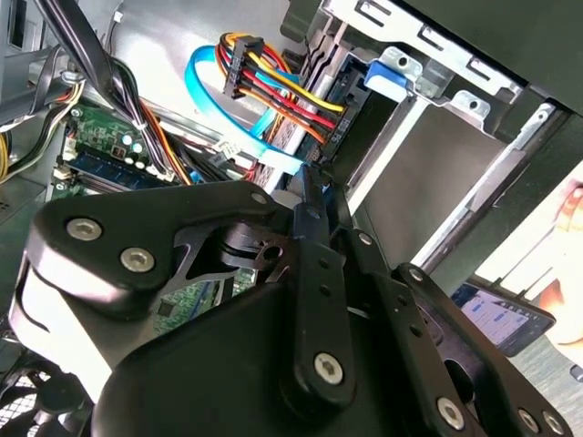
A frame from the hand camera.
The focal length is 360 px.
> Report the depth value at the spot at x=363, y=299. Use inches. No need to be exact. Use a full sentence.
From the viewpoint of this photo, the spot at x=363, y=299 is 4 in away.
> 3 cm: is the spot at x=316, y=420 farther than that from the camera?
Yes
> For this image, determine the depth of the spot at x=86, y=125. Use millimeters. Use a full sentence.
The spot at x=86, y=125 is at a depth of 292 mm.
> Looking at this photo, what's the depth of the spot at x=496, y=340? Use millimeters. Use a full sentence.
The z-distance from the camera to the spot at x=496, y=340 is 447 mm.
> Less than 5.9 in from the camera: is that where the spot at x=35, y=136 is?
No
